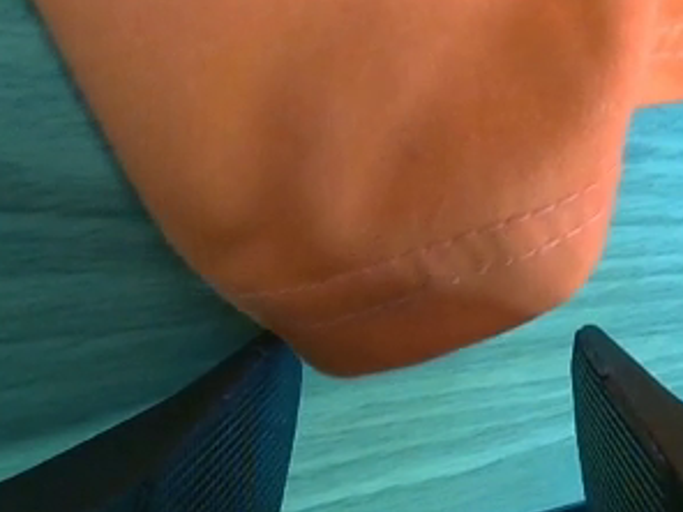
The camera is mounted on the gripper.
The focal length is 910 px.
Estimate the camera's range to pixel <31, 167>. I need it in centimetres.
The photo places pixel <31, 167> at a depth of 11.6 centimetres.
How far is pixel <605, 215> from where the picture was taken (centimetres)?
Seen from the camera, pixel <605, 215> lies at a depth of 13.8 centimetres.
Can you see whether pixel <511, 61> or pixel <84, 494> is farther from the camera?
Between pixel <511, 61> and pixel <84, 494>, the more distant from the lens is pixel <511, 61>.
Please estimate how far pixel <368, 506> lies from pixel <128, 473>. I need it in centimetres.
The segment joining pixel <368, 506> and pixel <128, 473> has a length of 11.5 centimetres.
